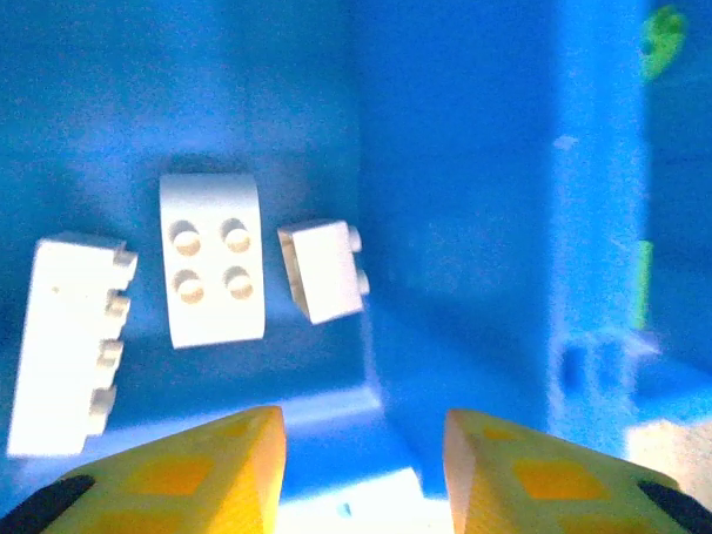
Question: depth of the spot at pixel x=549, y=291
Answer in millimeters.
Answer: about 92 millimeters

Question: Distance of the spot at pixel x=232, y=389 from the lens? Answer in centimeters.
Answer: about 18.2 centimeters

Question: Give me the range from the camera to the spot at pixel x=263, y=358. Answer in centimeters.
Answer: about 18.5 centimeters

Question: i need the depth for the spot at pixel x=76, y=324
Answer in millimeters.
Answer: about 132 millimeters

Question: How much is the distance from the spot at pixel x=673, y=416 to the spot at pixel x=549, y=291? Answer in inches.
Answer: about 6.0 inches

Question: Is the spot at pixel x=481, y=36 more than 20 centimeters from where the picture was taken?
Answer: no

